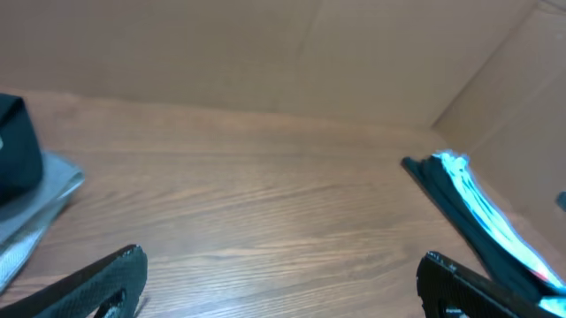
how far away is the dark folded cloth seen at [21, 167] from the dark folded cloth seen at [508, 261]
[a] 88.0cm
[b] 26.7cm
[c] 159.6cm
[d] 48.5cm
a
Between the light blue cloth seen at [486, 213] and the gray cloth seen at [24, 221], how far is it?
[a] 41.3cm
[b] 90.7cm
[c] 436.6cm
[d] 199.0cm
b
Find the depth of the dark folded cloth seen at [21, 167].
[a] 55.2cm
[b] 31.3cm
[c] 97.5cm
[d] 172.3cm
b
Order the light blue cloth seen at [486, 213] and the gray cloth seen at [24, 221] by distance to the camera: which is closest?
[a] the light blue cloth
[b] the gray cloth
b
